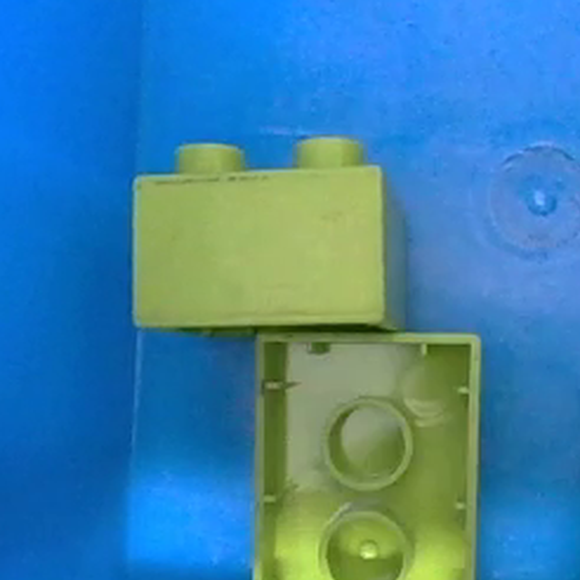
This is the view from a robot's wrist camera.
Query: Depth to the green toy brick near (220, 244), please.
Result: 0.113 m
